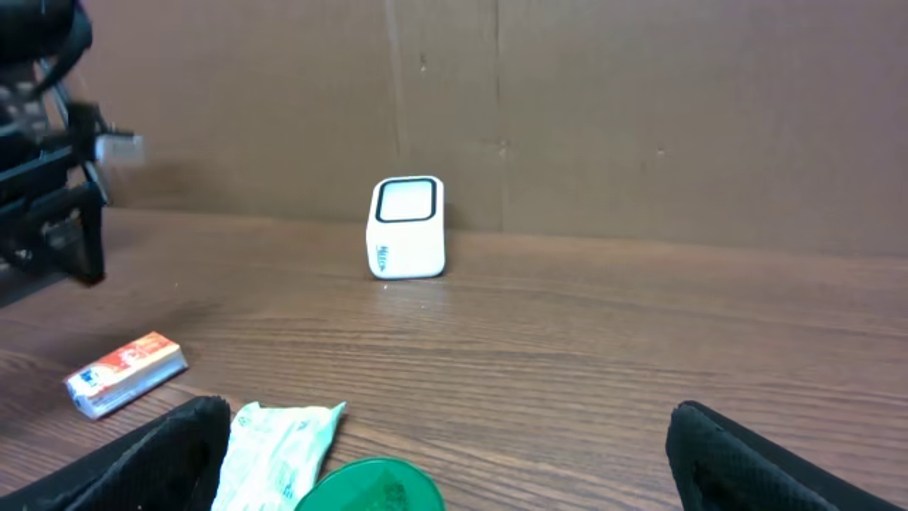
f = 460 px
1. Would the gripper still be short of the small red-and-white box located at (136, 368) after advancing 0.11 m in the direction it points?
Yep
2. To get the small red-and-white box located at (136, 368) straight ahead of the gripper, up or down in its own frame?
Down
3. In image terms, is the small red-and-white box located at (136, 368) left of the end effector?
Yep
